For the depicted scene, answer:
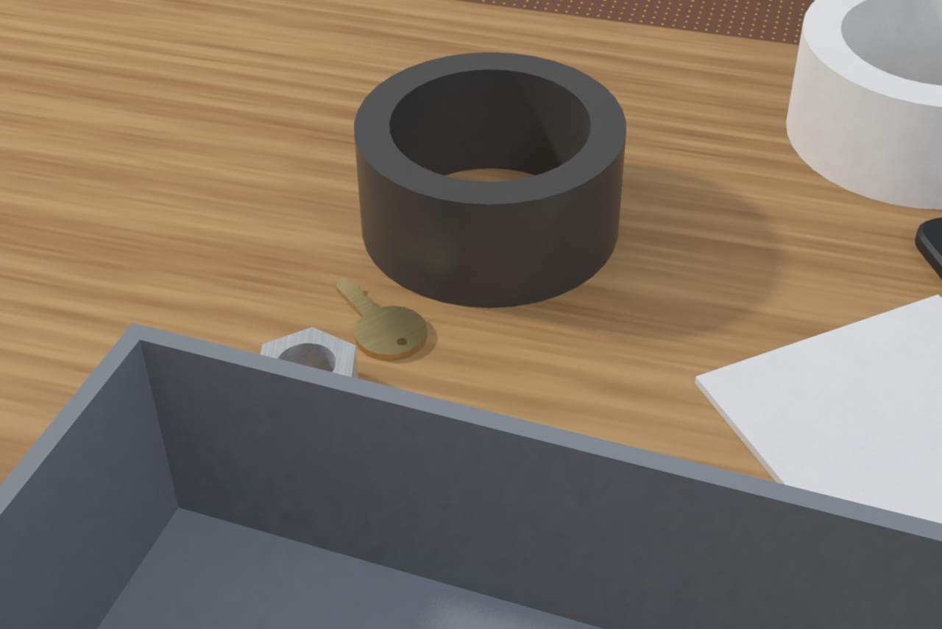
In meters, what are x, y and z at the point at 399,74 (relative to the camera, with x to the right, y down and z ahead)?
(-0.028, -0.095, 0.537)

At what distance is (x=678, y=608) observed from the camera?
1.232 feet

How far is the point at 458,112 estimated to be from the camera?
0.55 m

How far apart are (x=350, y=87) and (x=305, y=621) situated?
296 millimetres

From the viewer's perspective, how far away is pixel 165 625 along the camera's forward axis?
39.5cm

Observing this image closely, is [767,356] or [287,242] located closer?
[767,356]

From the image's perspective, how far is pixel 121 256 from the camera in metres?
0.53

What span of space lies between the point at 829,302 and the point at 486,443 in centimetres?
19.9

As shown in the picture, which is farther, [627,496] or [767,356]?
[767,356]

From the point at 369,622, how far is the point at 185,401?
0.275 ft

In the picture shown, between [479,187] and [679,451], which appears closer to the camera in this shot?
[679,451]

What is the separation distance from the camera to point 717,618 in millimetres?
372

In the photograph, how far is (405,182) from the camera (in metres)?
0.48

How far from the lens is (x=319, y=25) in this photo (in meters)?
0.66

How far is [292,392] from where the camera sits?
0.37 m

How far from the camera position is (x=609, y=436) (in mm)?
455

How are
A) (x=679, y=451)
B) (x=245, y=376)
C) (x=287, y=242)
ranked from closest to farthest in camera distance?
(x=245, y=376)
(x=679, y=451)
(x=287, y=242)

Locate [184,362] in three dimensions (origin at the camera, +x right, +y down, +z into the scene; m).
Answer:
(-0.081, 0.014, 0.381)

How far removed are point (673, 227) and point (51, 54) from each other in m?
0.31

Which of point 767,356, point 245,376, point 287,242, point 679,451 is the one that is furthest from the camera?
point 287,242

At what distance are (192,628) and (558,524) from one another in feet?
0.37

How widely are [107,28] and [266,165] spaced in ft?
0.49

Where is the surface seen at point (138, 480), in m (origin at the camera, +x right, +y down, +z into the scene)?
(-0.098, 0.049, 0.399)
